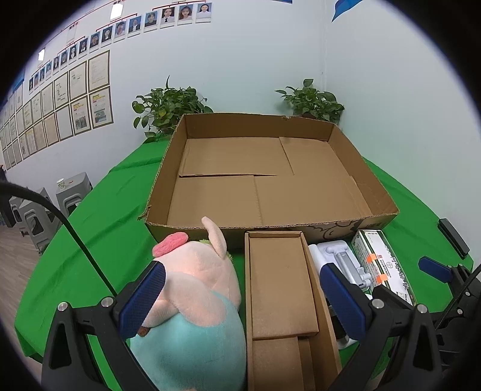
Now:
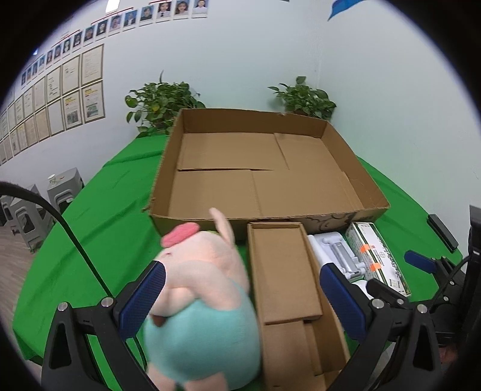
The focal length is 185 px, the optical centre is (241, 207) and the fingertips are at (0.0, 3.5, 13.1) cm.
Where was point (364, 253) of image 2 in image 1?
[370, 263]
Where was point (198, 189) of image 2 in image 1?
[199, 196]
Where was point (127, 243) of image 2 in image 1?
[127, 249]
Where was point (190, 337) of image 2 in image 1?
[170, 350]
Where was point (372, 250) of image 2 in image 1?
[379, 260]
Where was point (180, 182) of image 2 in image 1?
[181, 189]
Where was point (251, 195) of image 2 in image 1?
[253, 202]
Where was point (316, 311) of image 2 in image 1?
[312, 328]
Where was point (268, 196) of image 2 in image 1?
[270, 203]
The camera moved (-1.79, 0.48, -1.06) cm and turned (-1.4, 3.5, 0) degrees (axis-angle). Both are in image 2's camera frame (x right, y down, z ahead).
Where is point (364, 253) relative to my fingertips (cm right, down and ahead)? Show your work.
In image 1: (370, 263)
Lens distortion: too large to triangulate
Depth ~ 25.0 cm
Right of the camera ~ 20.4 cm
Down from the camera ~ 7.7 cm
Offset = (right, down, depth) - fingertips = (20.4, 7.7, 25.0) - (0.0, 3.5, 13.1) = (20.4, 4.2, 11.9) cm
Between the fingers? no
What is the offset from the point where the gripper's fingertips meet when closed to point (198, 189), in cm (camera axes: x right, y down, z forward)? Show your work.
In image 1: (199, 196)
Lens distortion: small
With the camera's turn undone = (199, 196) rotated by (1.4, -3.5, 0) degrees = (187, 191)
Disparity in x = 187 - 198 = -11 px
Pixels from centre = 187 - 241 = -54 px
Depth = (focal length * move right - pixels from centre * move ahead) / disparity = (185 * (-1.79) - (-54) * (-1.06)) / (-11) = (-331.15 - 57.24) / (-11) = -388.39 / (-11) = 35.3 cm
Right of the camera = (x - centre x) * depth / focal length = (198 - 241) * 35.3 / 185 = -8.2 cm
Down from the camera = (y - centre y) * depth / focal length = (189 - 207) * 35.3 / 185 = -3.4 cm
Offset = (right, down, depth) - fingertips = (-8.2, -3.4, 35.3) - (0.0, 3.5, 13.1) = (-8.2, -6.9, 22.2) cm
Between the fingers? no
